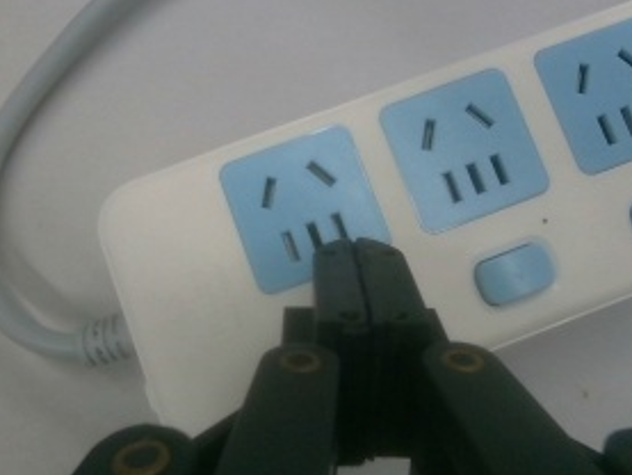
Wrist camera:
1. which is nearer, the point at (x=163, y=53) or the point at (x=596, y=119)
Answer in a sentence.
Out of the point at (x=163, y=53) and the point at (x=596, y=119), closest to the camera is the point at (x=596, y=119).
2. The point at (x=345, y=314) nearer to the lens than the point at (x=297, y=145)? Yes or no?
Yes
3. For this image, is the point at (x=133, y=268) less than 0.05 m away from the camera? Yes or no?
No
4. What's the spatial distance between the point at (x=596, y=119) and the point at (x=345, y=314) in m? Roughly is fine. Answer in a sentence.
The real-world distance between the point at (x=596, y=119) and the point at (x=345, y=314) is approximately 0.09 m.
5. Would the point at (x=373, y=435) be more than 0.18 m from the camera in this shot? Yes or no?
No
